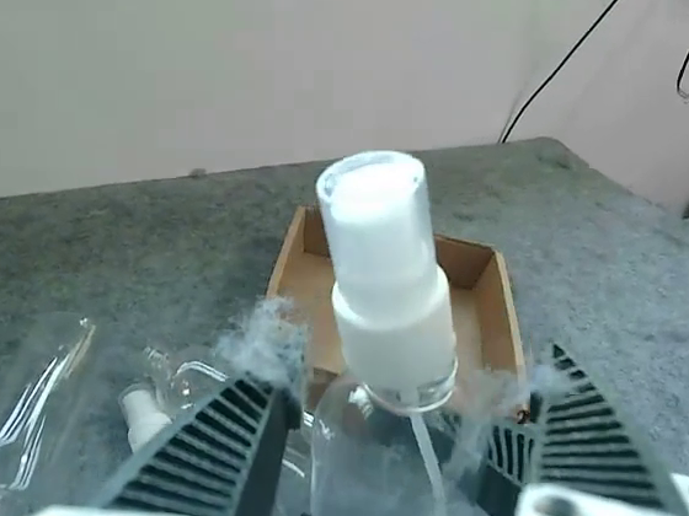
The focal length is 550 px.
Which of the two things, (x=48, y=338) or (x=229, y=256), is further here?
(x=229, y=256)

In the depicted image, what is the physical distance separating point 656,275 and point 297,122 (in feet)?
1.170

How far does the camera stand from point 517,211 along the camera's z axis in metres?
0.558

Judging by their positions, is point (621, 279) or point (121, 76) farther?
point (621, 279)

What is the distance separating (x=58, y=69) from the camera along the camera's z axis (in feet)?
1.282

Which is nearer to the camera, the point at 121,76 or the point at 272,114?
the point at 121,76

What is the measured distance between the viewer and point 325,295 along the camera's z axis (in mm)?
400

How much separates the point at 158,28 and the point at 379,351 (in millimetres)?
378

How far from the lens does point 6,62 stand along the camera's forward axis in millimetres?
371

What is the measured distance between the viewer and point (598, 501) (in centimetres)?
7.7

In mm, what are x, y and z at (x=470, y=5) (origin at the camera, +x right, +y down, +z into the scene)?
(121, -243, 542)

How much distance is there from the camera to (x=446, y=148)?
2.135ft

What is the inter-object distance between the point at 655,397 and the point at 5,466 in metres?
0.391

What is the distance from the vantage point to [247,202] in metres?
0.480

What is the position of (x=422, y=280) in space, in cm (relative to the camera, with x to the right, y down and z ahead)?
(1.5, 0.4, 10.9)

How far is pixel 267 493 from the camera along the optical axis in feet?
0.333
